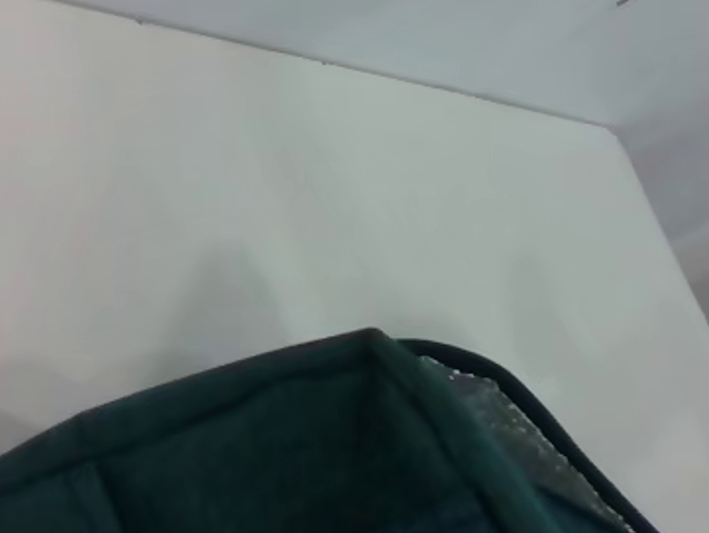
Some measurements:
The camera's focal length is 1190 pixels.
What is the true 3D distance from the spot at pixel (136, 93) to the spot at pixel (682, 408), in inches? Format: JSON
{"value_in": 18.1}
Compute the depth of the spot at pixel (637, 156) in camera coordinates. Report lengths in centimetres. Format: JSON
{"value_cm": 102.5}
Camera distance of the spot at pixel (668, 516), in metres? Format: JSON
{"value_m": 0.713}
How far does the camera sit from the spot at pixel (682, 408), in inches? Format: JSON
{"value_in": 31.5}
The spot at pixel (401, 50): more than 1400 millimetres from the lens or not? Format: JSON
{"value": false}
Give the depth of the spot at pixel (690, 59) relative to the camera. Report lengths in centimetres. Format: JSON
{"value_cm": 83.8}
